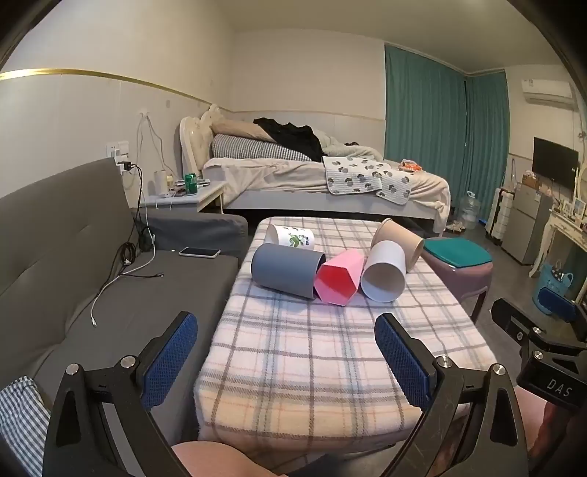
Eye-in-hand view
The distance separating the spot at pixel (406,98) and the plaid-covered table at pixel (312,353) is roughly 354 centimetres.
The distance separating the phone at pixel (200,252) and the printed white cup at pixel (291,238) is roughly 57 centimetres.
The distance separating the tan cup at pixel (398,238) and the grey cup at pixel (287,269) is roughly 23 centimetres.
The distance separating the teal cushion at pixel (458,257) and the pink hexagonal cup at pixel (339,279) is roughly 52 centimetres.
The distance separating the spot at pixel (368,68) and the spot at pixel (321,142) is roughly 174 centimetres.
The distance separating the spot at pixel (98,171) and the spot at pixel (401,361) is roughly 100 centimetres.
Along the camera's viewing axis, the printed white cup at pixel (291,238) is 41 centimetres out.
